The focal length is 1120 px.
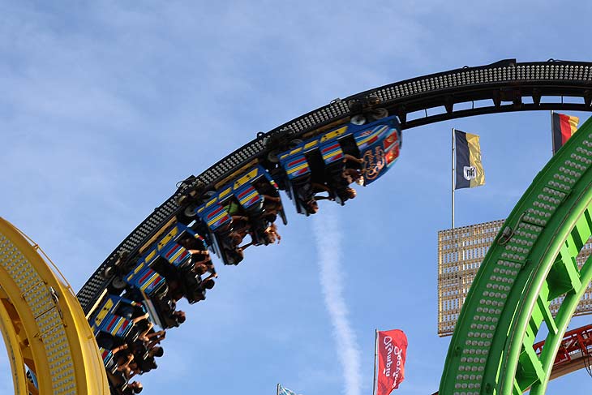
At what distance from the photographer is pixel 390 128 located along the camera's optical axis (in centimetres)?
2072

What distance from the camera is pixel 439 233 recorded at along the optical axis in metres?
57.6

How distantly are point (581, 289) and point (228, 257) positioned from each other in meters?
7.55

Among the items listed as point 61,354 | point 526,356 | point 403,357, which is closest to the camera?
point 526,356

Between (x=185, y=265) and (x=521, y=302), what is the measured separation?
784cm

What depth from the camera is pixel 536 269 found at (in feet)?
50.9

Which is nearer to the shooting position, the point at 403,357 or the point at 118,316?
the point at 118,316

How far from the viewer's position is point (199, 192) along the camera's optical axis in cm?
2134

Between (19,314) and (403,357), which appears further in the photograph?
(403,357)

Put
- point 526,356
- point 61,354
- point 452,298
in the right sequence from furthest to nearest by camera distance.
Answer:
point 452,298 > point 61,354 > point 526,356

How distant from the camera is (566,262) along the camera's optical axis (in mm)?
15867

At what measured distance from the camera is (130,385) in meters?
21.4

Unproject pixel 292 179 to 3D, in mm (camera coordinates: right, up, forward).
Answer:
(-67, 330, 20734)

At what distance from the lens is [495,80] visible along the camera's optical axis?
20.1 metres

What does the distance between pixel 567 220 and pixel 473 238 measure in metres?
40.1

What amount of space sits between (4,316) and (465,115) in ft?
29.8

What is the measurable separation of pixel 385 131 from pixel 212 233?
147 inches

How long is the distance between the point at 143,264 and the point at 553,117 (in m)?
12.7

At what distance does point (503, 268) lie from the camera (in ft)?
51.8

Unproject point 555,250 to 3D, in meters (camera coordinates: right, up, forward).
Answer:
(3.62, -0.74, 15.68)

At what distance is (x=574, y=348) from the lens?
33844 millimetres

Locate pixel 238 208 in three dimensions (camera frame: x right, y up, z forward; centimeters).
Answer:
(-110, -20, 2123)
